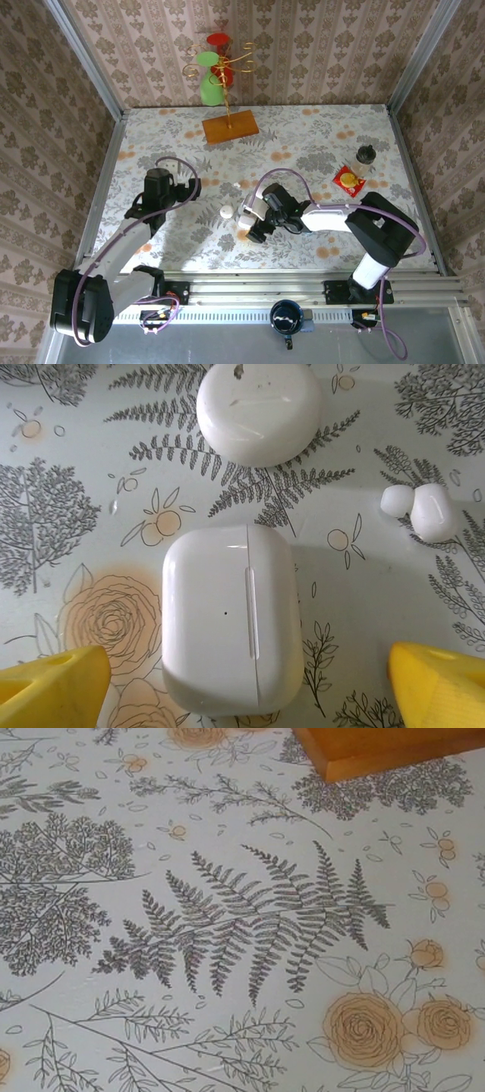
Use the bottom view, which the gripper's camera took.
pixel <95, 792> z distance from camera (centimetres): 32.1
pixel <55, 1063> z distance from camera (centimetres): 22.5
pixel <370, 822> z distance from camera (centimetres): 30.4
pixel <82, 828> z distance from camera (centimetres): 30.4
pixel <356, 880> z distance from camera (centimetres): 27.9
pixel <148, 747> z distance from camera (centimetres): 34.4
